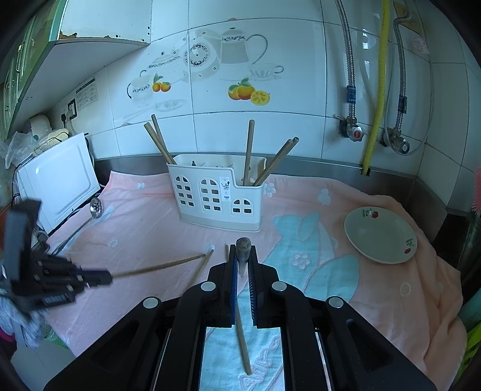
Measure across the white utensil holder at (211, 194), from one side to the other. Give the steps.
True size ≈ 15.4 cm
Opposite edges: (213, 227), (215, 154)
Size in pixels = √((215 − 213)² + (227 − 154)²) = 73 px
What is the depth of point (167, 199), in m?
0.50
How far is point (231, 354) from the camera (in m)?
0.18
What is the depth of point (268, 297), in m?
0.07
